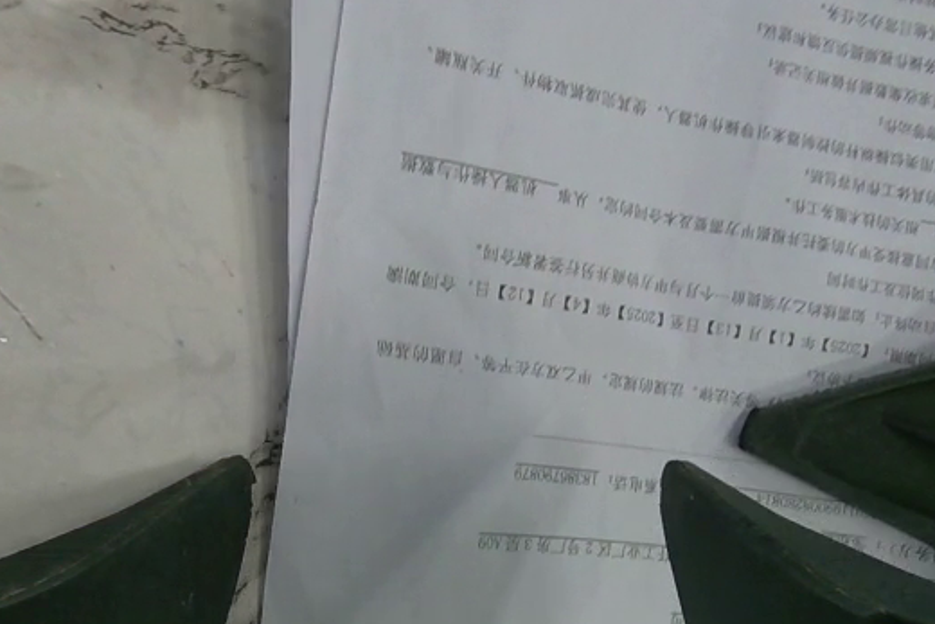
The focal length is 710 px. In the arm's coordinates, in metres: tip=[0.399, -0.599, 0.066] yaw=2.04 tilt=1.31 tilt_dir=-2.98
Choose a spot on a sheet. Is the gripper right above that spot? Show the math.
Sheet: at (650, 189)
Going straight down, the gripper lands at: (381, 487)
Gap right in the image ≈ 0.042 m
Gap up in the image ≈ 0.077 m
Image right, in the arm's axes = (cos(yaw), sin(yaw)) = (cos(2.04), sin(2.04)) = (-0.452, 0.892)
Image up, in the arm's axes = (-sin(yaw), cos(yaw)) = (-0.892, -0.452)
Move = gap right × image right + gap up × image up = 0.042 × (-0.452, 0.892) + 0.077 × (-0.892, -0.452) = (-0.088, 0.003) m
Goal = tip + move = (0.399, -0.599) + (-0.088, 0.003) = (0.311, -0.596) m
Distance to move = √((-0.088)² + 0.003²) = 0.088 m
Lined up (within 0.02 m)? 0.088 ≥ 0.02, so no
